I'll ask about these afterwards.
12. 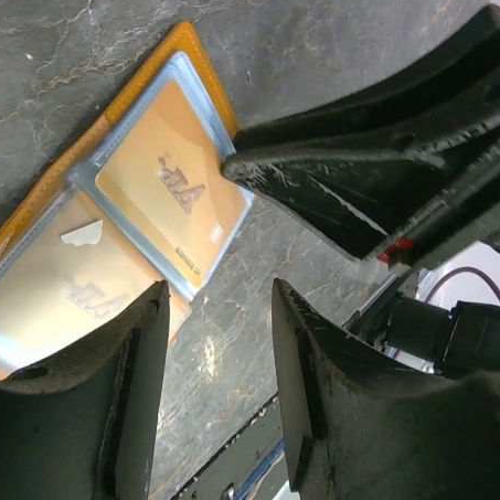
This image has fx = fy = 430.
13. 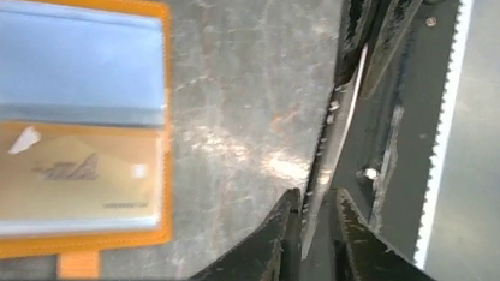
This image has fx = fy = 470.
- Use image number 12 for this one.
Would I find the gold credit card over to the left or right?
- left
